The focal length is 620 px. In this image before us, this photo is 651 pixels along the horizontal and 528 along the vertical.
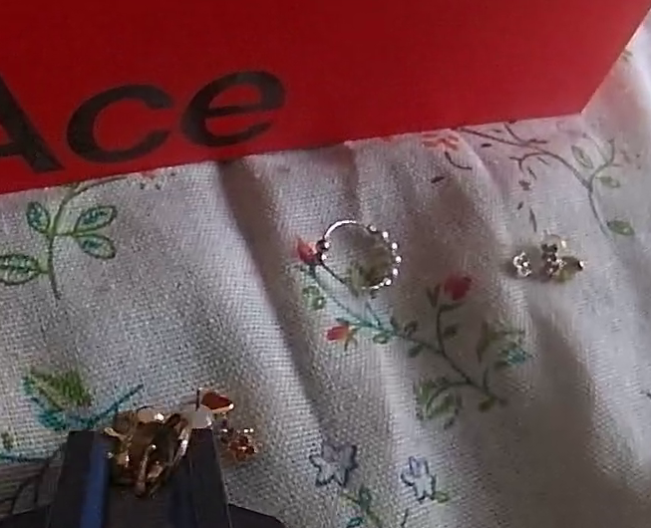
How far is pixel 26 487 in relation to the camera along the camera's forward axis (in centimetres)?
10.8

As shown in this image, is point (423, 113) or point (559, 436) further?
point (423, 113)

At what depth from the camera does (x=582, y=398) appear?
14.4cm

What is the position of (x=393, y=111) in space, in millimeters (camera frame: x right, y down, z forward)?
(16, -34, 164)

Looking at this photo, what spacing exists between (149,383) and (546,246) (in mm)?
93

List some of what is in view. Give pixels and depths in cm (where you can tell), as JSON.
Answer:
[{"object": "gold earring", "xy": [150, 450], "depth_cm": 11.7}, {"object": "small stud", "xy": [544, 263], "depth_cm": 16.0}, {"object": "silver ring", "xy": [360, 251]}, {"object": "red box", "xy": [247, 60], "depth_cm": 13.3}]

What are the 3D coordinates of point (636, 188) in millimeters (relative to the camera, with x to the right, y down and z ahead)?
(85, -19, 186)

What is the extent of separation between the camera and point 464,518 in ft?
0.429

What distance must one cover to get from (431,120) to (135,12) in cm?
8.4

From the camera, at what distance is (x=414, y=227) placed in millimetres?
161

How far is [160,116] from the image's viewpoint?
0.137m

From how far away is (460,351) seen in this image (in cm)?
14.9

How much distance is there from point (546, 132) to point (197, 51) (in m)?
0.104

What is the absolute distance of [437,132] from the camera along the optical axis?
0.178 m

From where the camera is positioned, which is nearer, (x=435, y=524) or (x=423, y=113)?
(x=435, y=524)

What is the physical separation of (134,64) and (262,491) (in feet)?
0.255

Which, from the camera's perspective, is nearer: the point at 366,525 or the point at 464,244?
the point at 366,525

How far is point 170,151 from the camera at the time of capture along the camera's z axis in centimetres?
14.8
